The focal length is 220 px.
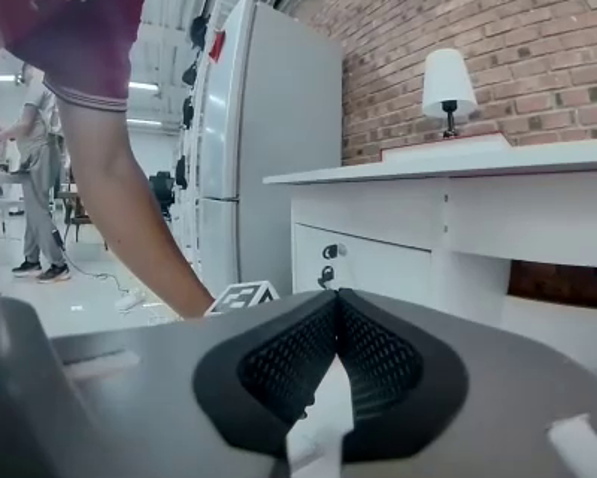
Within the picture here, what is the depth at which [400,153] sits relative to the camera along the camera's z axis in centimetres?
26.8

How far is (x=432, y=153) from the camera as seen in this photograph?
0.226 m

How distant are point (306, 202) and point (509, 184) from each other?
33.6 centimetres

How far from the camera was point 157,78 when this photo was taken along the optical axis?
11.793 ft

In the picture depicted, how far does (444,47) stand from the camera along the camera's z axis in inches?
20.31

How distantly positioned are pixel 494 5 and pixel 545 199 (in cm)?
86.6

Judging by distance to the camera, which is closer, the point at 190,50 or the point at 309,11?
the point at 309,11

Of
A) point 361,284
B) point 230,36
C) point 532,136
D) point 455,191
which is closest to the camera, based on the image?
point 455,191

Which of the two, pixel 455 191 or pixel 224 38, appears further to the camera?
pixel 224 38

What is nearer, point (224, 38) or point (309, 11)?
point (224, 38)

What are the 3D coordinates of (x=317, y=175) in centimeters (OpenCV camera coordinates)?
(2.3, -8.1, 28.2)

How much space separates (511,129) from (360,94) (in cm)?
72.5

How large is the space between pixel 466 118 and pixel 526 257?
2.198ft

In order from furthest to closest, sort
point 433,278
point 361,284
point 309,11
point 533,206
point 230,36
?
1. point 309,11
2. point 230,36
3. point 361,284
4. point 433,278
5. point 533,206

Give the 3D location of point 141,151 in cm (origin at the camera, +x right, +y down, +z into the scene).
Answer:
(-458.8, -221.0, 564.4)

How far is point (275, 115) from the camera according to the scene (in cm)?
78.7

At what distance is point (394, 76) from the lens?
2.412ft

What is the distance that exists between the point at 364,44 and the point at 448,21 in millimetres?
468

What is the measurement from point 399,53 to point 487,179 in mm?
935

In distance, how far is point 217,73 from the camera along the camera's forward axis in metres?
0.836

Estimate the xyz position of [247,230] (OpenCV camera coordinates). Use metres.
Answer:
(-0.187, -0.027, 0.830)

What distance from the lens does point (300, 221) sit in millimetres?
459

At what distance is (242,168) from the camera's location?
0.770m
